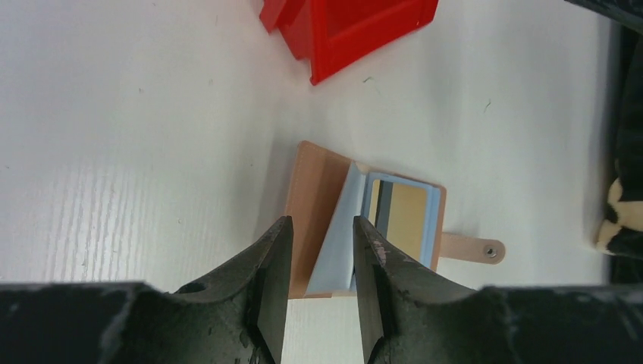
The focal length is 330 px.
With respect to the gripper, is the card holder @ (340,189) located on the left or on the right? Right, that's it.
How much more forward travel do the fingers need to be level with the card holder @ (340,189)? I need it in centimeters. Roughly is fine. 7 cm more.
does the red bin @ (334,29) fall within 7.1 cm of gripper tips Nope.
